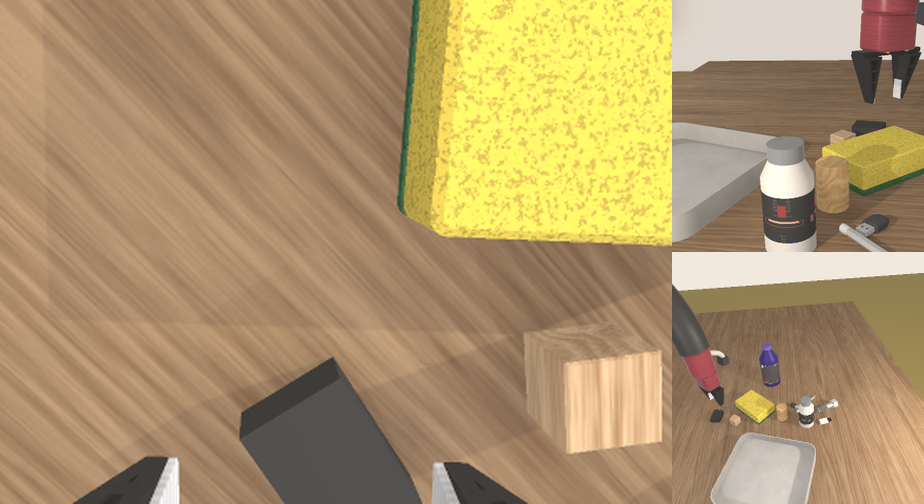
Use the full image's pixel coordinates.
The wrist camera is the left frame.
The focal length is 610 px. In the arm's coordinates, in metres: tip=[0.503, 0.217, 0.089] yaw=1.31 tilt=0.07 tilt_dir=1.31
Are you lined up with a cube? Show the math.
Cube: at (594, 387)
Where the gripper would land: (291, 379)
Error right in the image ~ 0.066 m
Error up in the image ~ 0.007 m
Image right, in the arm's axes = (cos(yaw), sin(yaw)) = (cos(1.31), sin(1.31)) = (0.258, 0.966)
Image up, in the arm's axes = (-sin(yaw), cos(yaw)) = (-0.966, 0.258)
Move = error right * image right + error up * image up = 0.066 * (0.258, 0.966) + 0.007 * (-0.966, 0.258) = (0.010, 0.066) m
Target = tip + move = (0.503, 0.217) + (0.010, 0.066) = (0.513, 0.283) m
Distance to move = sqrt(0.010**2 + 0.066**2) = 0.067 m
Lined up (within 0.02 m)? 0.067 >= 0.02, so no
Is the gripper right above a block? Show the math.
Block: at (329, 459)
Where the gripper would land: (291, 379)
Error right in the image ~ 0.008 m
Error up in the image ~ -0.014 m
Image right, in the arm's axes = (cos(yaw), sin(yaw)) = (cos(1.31), sin(1.31)) = (0.258, 0.966)
Image up, in the arm's axes = (-sin(yaw), cos(yaw)) = (-0.966, 0.258)
Move = error right * image right + error up * image up = 0.008 * (0.258, 0.966) + (-0.014) * (-0.966, 0.258) = (0.016, 0.004) m
Target = tip + move = (0.503, 0.217) + (0.016, 0.004) = (0.519, 0.221) m
Distance to move = sqrt(0.016**2 + 0.004**2) = 0.016 m
Lined up (within 0.02 m)? 0.016 < 0.02, so yes
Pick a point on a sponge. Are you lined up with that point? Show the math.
Sponge: at (617, 51)
Where the gripper would land: (291, 379)
Error right in the image ~ 0.059 m
Error up in the image ~ 0.079 m
Image right, in the arm's axes = (cos(yaw), sin(yaw)) = (cos(1.31), sin(1.31)) = (0.258, 0.966)
Image up, in the arm's axes = (-sin(yaw), cos(yaw)) = (-0.966, 0.258)
Move = error right * image right + error up * image up = 0.059 * (0.258, 0.966) + 0.079 * (-0.966, 0.258) = (-0.061, 0.077) m
Target = tip + move = (0.503, 0.217) + (-0.061, 0.077) = (0.442, 0.294) m
Distance to move = sqrt((-0.061)**2 + 0.077**2) = 0.098 m
Lined up (within 0.02 m)? 0.098 >= 0.02, so no
